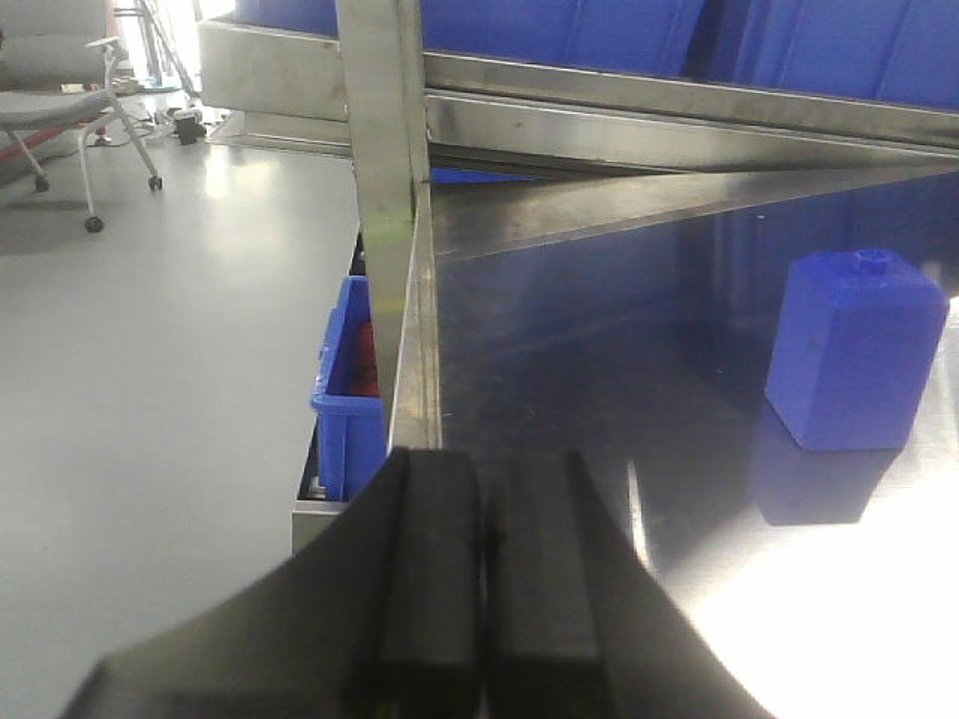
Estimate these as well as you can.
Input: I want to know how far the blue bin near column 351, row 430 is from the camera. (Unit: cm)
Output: about 90.1 centimetres
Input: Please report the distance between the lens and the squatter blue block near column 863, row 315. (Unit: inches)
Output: about 10.5 inches
